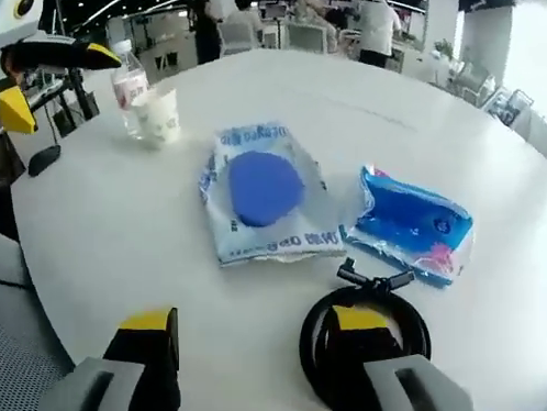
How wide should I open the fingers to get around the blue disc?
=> 0.077 m.
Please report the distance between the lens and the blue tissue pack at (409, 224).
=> 0.190 m.
